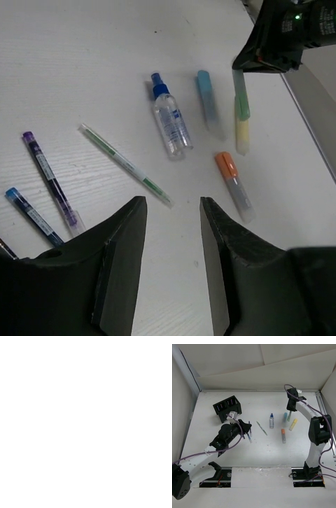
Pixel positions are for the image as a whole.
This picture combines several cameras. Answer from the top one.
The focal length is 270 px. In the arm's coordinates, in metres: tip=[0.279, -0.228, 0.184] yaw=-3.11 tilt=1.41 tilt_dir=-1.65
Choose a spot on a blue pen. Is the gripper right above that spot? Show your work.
Blue pen: at (31, 213)
Where the gripper would land: (84, 255)
Error right in the image ~ -0.058 m
Error up in the image ~ 0.032 m
Image right, in the arm's axes = (cos(yaw), sin(yaw)) = (cos(-3.11), sin(-3.11)) = (-1.000, -0.032)
Image up, in the arm's axes = (-sin(yaw), cos(yaw)) = (0.032, -1.000)
Move = error right * image right + error up * image up = -0.058 * (-1.000, -0.032) + 0.032 * (0.032, -1.000) = (0.059, -0.030) m
New position = tip + move = (0.279, -0.228) + (0.059, -0.030) = (0.338, -0.258) m
Distance to move = sqrt(0.059**2 + (-0.030)**2) = 0.066 m
Lined up (within 0.02 m)? 0.066 >= 0.02, so no
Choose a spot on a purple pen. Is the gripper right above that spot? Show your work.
Purple pen: at (50, 180)
Where the gripper would land: (84, 255)
Error right in the image ~ -0.048 m
Error up in the image ~ 0.070 m
Image right, in the arm's axes = (cos(yaw), sin(yaw)) = (cos(-3.11), sin(-3.11)) = (-1.000, -0.032)
Image up, in the arm's axes = (-sin(yaw), cos(yaw)) = (0.032, -1.000)
Move = error right * image right + error up * image up = -0.048 * (-1.000, -0.032) + 0.070 * (0.032, -1.000) = (0.050, -0.068) m
New position = tip + move = (0.279, -0.228) + (0.050, -0.068) = (0.329, -0.296) m
Distance to move = sqrt(0.050**2 + (-0.068)**2) = 0.084 m
Lined up (within 0.02 m)? 0.084 >= 0.02, so no
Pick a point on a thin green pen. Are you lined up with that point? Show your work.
Thin green pen: at (125, 164)
Where the gripper would land: (84, 255)
Error right in the image ~ 0.032 m
Error up in the image ~ 0.113 m
Image right, in the arm's axes = (cos(yaw), sin(yaw)) = (cos(-3.11), sin(-3.11)) = (-1.000, -0.032)
Image up, in the arm's axes = (-sin(yaw), cos(yaw)) = (0.032, -1.000)
Move = error right * image right + error up * image up = 0.032 * (-1.000, -0.032) + 0.113 * (0.032, -1.000) = (-0.028, -0.114) m
New position = tip + move = (0.279, -0.228) + (-0.028, -0.114) = (0.251, -0.342) m
Distance to move = sqrt((-0.028)**2 + (-0.114)**2) = 0.117 m
Lined up (within 0.02 m)? 0.117 >= 0.02, so no
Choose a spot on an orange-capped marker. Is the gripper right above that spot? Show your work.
Orange-capped marker: at (234, 185)
Where the gripper would land: (84, 255)
Error right in the image ~ 0.212 m
Error up in the image ~ 0.126 m
Image right, in the arm's axes = (cos(yaw), sin(yaw)) = (cos(-3.11), sin(-3.11)) = (-1.000, -0.032)
Image up, in the arm's axes = (-sin(yaw), cos(yaw)) = (0.032, -1.000)
Move = error right * image right + error up * image up = 0.212 * (-1.000, -0.032) + 0.126 * (0.032, -1.000) = (-0.208, -0.133) m
New position = tip + move = (0.279, -0.228) + (-0.208, -0.133) = (0.071, -0.361) m
Distance to move = sqrt((-0.208)**2 + (-0.133)**2) = 0.247 m
Lined up (within 0.02 m)? 0.247 >= 0.02, so no
